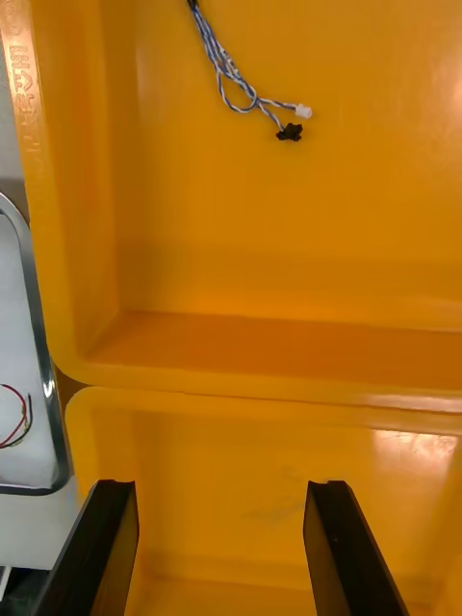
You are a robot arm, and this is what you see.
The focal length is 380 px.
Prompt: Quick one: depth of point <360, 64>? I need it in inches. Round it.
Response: 8

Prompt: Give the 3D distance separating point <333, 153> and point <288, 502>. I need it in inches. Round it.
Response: 11

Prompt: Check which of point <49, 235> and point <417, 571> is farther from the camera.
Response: point <417, 571>

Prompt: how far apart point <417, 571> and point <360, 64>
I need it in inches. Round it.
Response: 17

